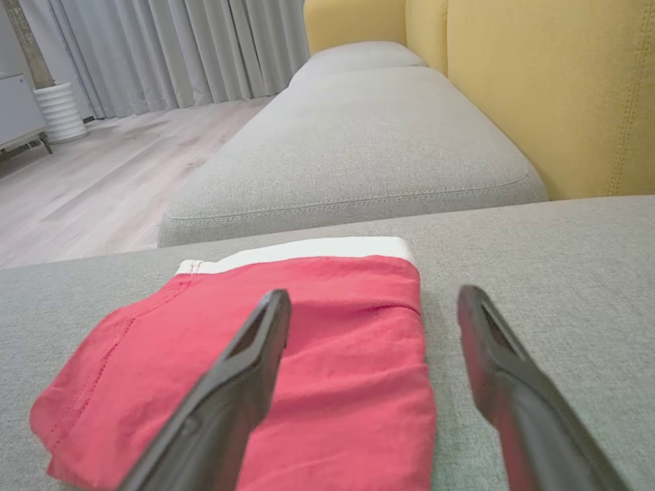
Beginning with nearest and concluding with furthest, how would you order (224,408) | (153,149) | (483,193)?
(224,408)
(483,193)
(153,149)

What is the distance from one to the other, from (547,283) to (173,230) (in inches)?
19.39

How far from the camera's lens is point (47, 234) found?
1557 mm

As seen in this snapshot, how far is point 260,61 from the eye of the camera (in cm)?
343.0

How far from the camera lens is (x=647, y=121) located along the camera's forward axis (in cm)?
44.1

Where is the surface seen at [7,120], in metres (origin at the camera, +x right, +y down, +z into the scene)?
(-1.761, -0.685, 2.453)

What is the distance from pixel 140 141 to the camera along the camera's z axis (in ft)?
8.849

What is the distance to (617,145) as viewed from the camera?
0.471 meters

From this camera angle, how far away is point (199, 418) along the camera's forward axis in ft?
0.233

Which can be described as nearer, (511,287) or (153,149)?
(511,287)

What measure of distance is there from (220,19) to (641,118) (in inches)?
136.49

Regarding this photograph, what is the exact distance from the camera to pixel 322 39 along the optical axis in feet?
8.530

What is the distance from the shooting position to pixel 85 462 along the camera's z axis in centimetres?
16.7

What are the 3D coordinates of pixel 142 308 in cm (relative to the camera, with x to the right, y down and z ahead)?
(-10.1, 3.5, 23.7)

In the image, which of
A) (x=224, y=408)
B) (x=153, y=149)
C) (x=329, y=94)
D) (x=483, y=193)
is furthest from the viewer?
(x=153, y=149)

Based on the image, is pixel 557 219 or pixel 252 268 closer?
pixel 252 268

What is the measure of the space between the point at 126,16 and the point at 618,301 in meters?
3.960

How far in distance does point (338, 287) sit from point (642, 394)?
0.153 m

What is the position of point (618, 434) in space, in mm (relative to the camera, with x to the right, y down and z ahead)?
(123, 80, 159)

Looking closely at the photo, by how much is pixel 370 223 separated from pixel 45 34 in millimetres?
3893

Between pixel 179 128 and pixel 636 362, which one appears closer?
pixel 636 362

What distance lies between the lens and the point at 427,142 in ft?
2.035

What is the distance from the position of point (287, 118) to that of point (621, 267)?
73.8cm
